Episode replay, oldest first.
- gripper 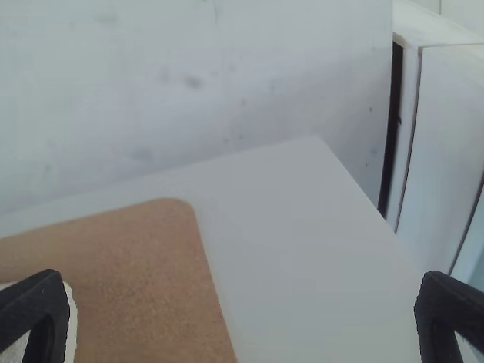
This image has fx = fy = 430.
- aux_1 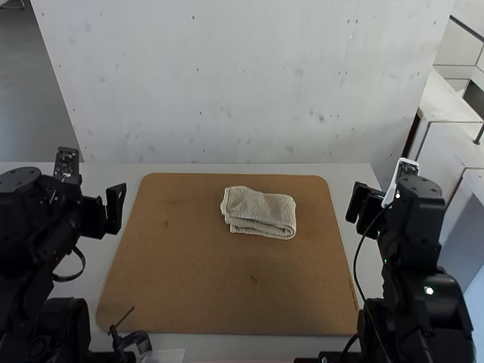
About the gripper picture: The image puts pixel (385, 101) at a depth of 890 millimetres.
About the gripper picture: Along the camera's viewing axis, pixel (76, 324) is 343 millimetres out.
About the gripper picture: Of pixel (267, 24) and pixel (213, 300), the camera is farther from pixel (267, 24).
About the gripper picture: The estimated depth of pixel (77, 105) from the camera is 695 millimetres.
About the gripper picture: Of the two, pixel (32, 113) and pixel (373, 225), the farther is pixel (32, 113).
